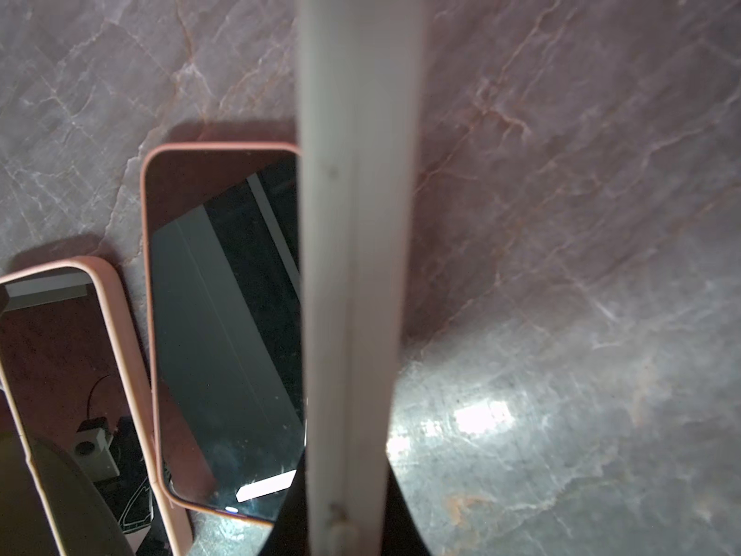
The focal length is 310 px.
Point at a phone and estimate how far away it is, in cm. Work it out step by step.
Location: (220, 226)
Endpoints: (218, 143), (229, 516)
Size in pixels = sqrt((229 - 218)**2 + (516 - 143)**2) = 373 px
Actual size ~ 15.7 cm
Distance = focal length * actual size / size in pixels = 310 * 15.7 / 373 = 13.0 cm
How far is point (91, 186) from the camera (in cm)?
14.5
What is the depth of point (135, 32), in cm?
12.9
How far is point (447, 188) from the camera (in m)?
0.11
